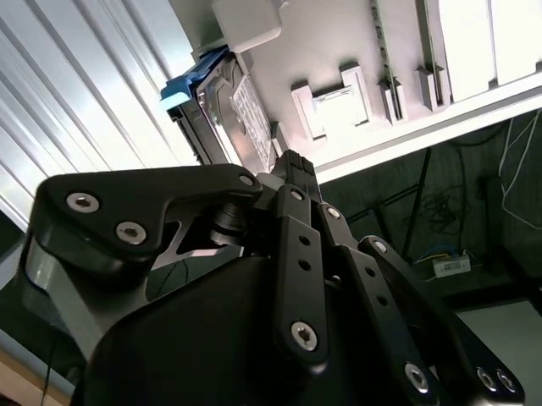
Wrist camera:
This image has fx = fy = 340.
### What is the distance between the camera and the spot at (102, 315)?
Around 0.066 metres

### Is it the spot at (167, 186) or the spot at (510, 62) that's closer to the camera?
The spot at (167, 186)

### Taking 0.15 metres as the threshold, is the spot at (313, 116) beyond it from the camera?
Yep

